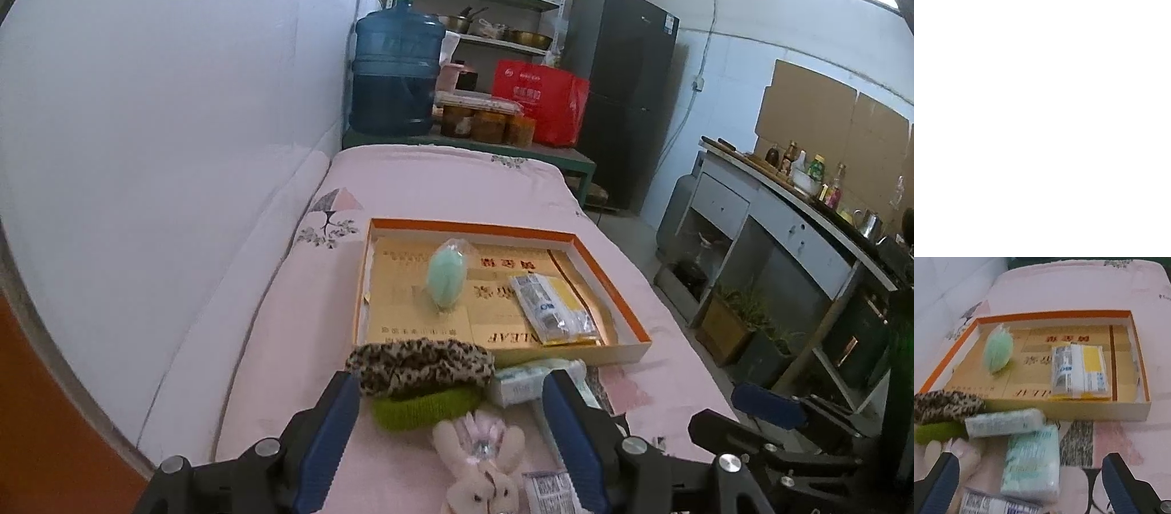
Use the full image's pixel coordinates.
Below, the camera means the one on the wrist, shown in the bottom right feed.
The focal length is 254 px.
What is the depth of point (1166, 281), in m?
0.60
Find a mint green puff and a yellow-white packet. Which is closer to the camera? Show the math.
Mint green puff: pixel (998, 354), depth ≈ 35.9 cm
Yellow-white packet: pixel (1080, 374), depth ≈ 31.5 cm
Comparison: 31.5 < 35.9
Closer: yellow-white packet
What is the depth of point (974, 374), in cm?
38.8
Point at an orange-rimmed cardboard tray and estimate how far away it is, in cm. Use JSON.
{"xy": [1140, 411], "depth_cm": 25.4}
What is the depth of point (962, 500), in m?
0.22
